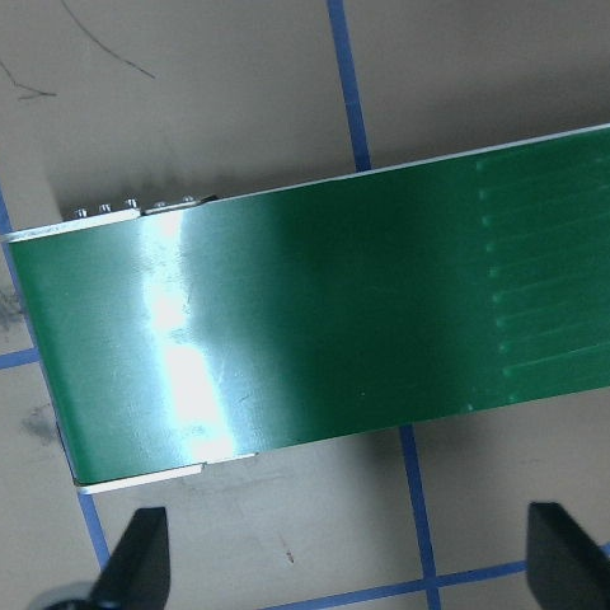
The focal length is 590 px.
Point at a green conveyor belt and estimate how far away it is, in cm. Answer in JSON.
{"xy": [520, 272], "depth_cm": 34.0}
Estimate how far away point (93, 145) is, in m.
0.386
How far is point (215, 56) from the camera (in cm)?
37.6
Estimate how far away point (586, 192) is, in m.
0.333
